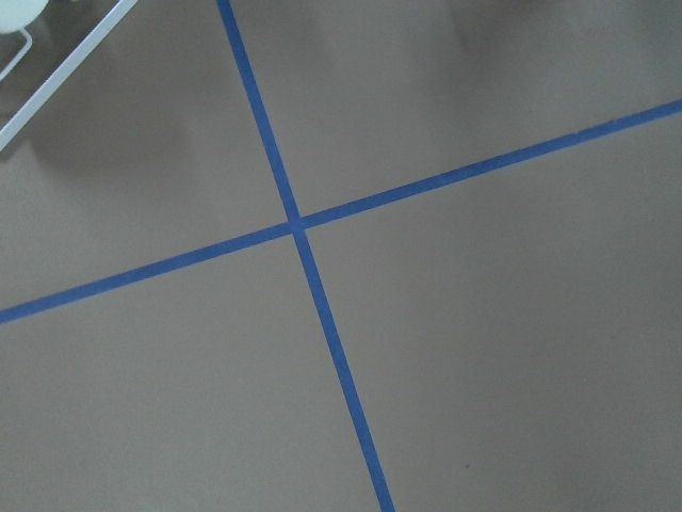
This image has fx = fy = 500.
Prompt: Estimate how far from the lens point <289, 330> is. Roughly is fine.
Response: approximately 381 millimetres

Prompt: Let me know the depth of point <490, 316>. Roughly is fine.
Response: approximately 386 millimetres

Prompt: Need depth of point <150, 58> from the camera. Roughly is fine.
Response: approximately 382 millimetres

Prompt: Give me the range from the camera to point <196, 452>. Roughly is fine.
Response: approximately 376 millimetres

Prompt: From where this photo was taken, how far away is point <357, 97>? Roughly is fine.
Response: approximately 386 millimetres

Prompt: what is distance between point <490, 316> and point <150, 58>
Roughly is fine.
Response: approximately 330 millimetres

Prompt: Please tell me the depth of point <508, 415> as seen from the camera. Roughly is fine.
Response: approximately 385 millimetres

